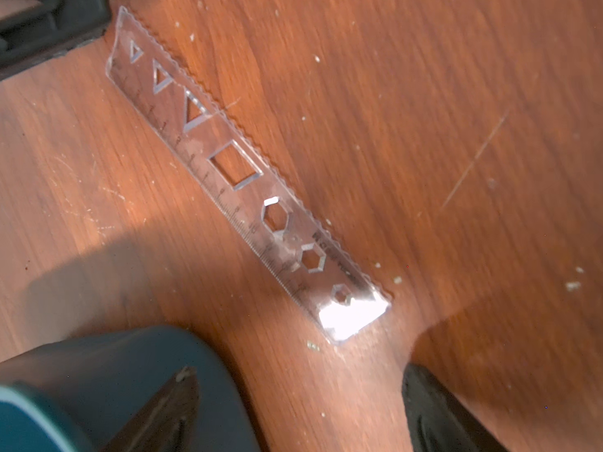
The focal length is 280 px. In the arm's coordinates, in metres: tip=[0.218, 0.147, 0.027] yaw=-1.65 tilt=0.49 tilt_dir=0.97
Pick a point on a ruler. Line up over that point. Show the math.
Ruler: pixel (325, 282)
Going straight down, the gripper lands at: (328, 349)
Error right in the picture: about -0.001 m
Error up in the picture: about 0.027 m
Picture right, in the arm's axes = (cos(yaw), sin(yaw)) = (cos(-1.65), sin(-1.65)) = (-0.079, -0.997)
Picture up, in the arm's axes = (-sin(yaw), cos(yaw)) = (0.997, -0.079)
Move = error right * picture right + error up * picture up = -0.001 * (-0.079, -0.997) + 0.027 * (0.997, -0.079) = (0.027, -0.001) m
Goal = tip + move = (0.218, 0.147) + (0.027, -0.001) = (0.245, 0.146) m
Distance to move = sqrt(0.027^2 + (-0.001)^2) = 0.027 m
Lined up before moving (within 0.02 m)? 0.027 >= 0.02, so no
